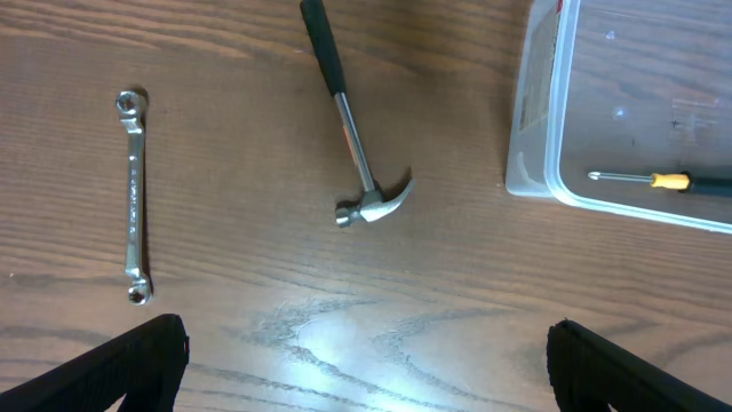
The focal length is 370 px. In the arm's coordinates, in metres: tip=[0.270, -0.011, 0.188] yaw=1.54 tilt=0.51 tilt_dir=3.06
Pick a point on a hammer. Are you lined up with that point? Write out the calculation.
Hammer: at (372, 207)
Where the gripper would land: (359, 262)
Gap right in the image ≈ 0.009 m
Gap up in the image ≈ 0.043 m
Image right, in the arm's axes = (cos(yaw), sin(yaw)) = (cos(1.54), sin(1.54)) = (0.031, 1.000)
Image up, in the arm's axes = (-sin(yaw), cos(yaw)) = (-1.000, 0.031)
Move = gap right * image right + gap up * image up = 0.009 * (0.031, 1.000) + 0.043 * (-1.000, 0.031) = (-0.043, 0.010) m
Goal = tip + move = (0.270, -0.011) + (-0.043, 0.010) = (0.227, -0.001) m
Length of the move = sqrt((-0.043)^2 + 0.010^2) = 0.044 m
Lined up (within 0.02 m)? 0.044 >= 0.02, so no
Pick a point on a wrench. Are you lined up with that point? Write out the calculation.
Wrench: at (130, 101)
Where the gripper would land: (359, 262)
Gap right in the image ≈ -0.184 m
Gap up in the image ≈ 0.126 m
Image right, in the arm's axes = (cos(yaw), sin(yaw)) = (cos(1.54), sin(1.54)) = (0.031, 1.000)
Image up, in the arm's axes = (-sin(yaw), cos(yaw)) = (-1.000, 0.031)
Move = gap right * image right + gap up * image up = -0.184 * (0.031, 1.000) + 0.126 * (-1.000, 0.031) = (-0.132, -0.180) m
Goal = tip + move = (0.270, -0.011) + (-0.132, -0.180) = (0.138, -0.191) m
Length of the move = sqrt((-0.132)^2 + (-0.180)^2) = 0.223 m
Lined up (within 0.02 m)? 0.223 >= 0.02, so no
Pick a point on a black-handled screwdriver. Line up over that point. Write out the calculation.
Black-handled screwdriver: at (682, 182)
Where the gripper would land: (359, 262)
Gap right in the image ≈ 0.246 m
Gap up in the image ≈ 0.065 m
Image right, in the arm's axes = (cos(yaw), sin(yaw)) = (cos(1.54), sin(1.54)) = (0.031, 1.000)
Image up, in the arm's axes = (-sin(yaw), cos(yaw)) = (-1.000, 0.031)
Move = gap right * image right + gap up * image up = 0.246 * (0.031, 1.000) + 0.065 * (-1.000, 0.031) = (-0.057, 0.248) m
Goal = tip + move = (0.270, -0.011) + (-0.057, 0.248) = (0.213, 0.237) m
Length of the move = sqrt((-0.057)^2 + 0.248^2) = 0.254 m
Lined up to begin with (within 0.02 m)? 0.254 >= 0.02, so no
